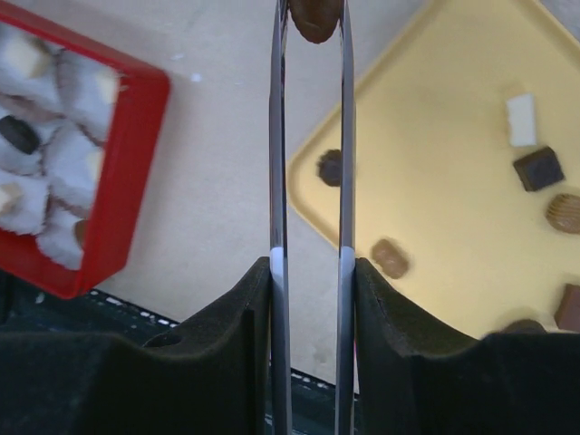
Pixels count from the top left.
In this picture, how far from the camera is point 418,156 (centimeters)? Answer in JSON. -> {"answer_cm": 29.8}
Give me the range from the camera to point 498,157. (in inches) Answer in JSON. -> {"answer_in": 11.2}
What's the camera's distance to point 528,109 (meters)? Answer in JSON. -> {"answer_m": 0.253}
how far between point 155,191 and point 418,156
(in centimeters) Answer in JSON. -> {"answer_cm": 23.0}
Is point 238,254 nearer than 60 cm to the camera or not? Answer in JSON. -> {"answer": true}
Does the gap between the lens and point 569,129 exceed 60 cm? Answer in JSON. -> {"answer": false}
